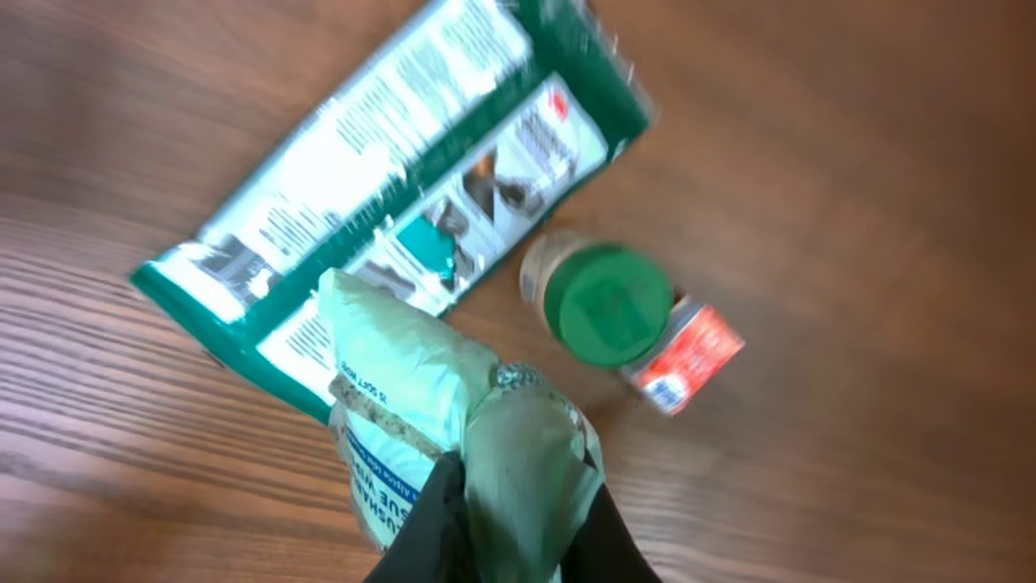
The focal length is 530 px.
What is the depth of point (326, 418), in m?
0.335
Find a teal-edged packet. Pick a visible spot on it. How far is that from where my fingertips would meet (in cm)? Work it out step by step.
Where the fingertips would meet: at (514, 479), depth ≈ 9.5 cm
Teal-edged packet: at (488, 112), depth ≈ 30.5 cm
Ahead = object depth - fingertip depth = 30.5 - 9.5 = 21.0 cm
Right of the fingertips ≈ -1.8 cm
Down from the fingertips ≈ -13.9 cm
Straight-line distance = √(ahead² + right² + down²) = √(21.0² + (-1.8)² + (-13.9)²) = 25.2 cm
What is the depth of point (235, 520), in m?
0.349
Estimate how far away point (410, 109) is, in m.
0.295
